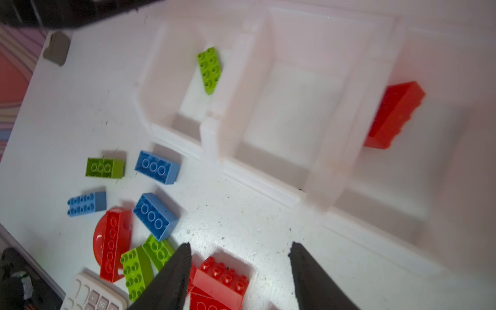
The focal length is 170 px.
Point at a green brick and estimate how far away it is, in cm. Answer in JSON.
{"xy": [138, 273], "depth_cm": 25.6}
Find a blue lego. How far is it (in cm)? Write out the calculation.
Position in the image: (86, 203)
Opposite edges: (69, 207), (106, 199)
Span in pixels = sqrt((106 - 69)**2 + (207 - 199)**2) = 38 px
Actual span ~ 6.8 cm
Depth = focal length * actual span / span in pixels = 170 * 6.8 / 38 = 30.4 cm
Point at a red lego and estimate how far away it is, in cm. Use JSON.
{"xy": [403, 96], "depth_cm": 16.7}
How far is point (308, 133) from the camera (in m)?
0.222
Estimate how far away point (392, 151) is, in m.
0.193
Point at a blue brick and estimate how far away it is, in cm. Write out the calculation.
Position in the image: (152, 212)
Opposite edges: (139, 200), (170, 232)
Span in pixels = sqrt((170 - 139)**2 + (232 - 200)**2) = 45 px
Actual span ~ 7.0 cm
Depth = focal length * actual span / span in pixels = 170 * 7.0 / 45 = 26.4 cm
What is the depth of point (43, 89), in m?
0.415
